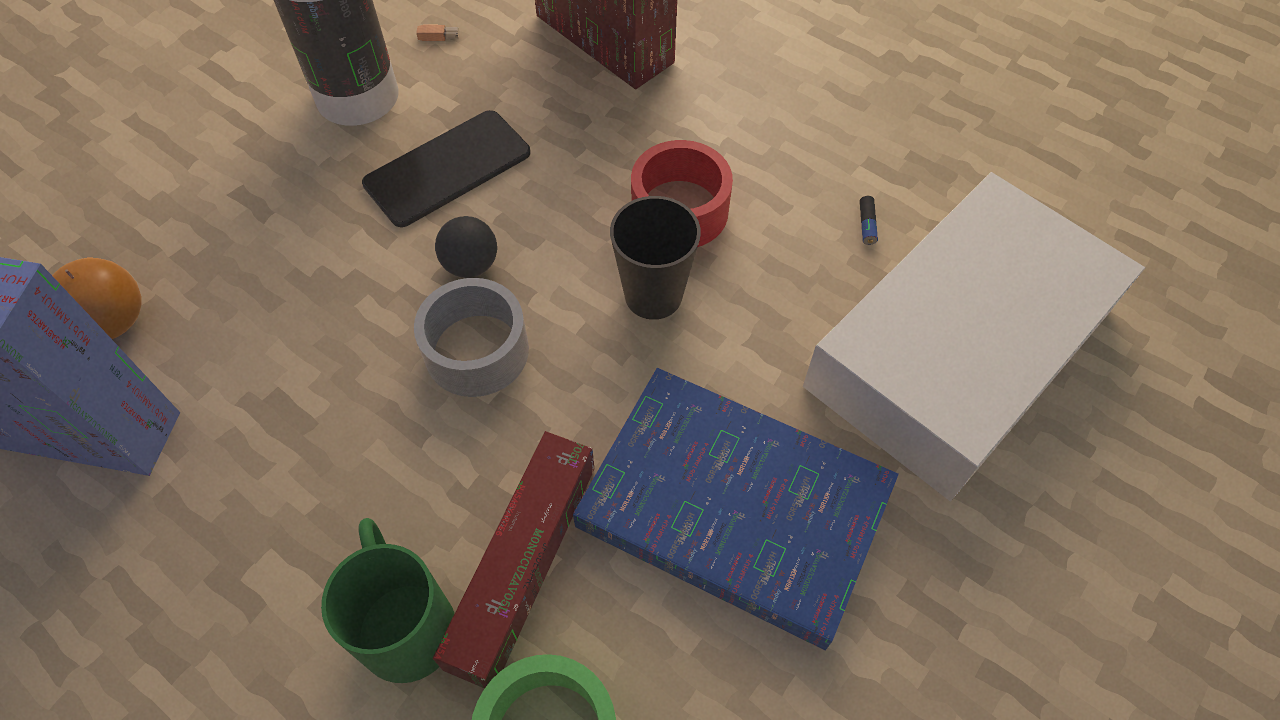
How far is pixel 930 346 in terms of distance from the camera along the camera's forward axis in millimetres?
758

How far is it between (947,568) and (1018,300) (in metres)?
0.231

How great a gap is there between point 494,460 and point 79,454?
336 mm

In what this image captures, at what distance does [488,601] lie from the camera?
0.681m

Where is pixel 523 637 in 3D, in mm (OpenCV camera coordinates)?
(-89, 212, 710)

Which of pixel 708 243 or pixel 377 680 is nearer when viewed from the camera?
pixel 377 680

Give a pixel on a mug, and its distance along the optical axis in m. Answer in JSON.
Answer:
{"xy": [386, 608], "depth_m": 0.717}

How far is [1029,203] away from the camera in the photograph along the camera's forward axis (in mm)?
833

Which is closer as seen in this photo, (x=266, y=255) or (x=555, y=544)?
(x=555, y=544)

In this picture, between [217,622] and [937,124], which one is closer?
[217,622]

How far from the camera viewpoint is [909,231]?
90.7cm

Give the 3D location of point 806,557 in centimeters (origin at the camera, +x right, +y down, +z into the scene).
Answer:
(12.7, 15.1, 71.2)

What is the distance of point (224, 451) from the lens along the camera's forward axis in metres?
0.788

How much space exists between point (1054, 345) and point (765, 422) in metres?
0.243

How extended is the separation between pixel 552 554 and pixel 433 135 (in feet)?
1.566

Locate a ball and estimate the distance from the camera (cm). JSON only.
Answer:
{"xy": [466, 246], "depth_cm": 83.4}

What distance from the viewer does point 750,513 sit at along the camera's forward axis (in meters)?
0.730

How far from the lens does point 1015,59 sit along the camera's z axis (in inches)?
40.45

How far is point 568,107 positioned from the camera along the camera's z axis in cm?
99.0
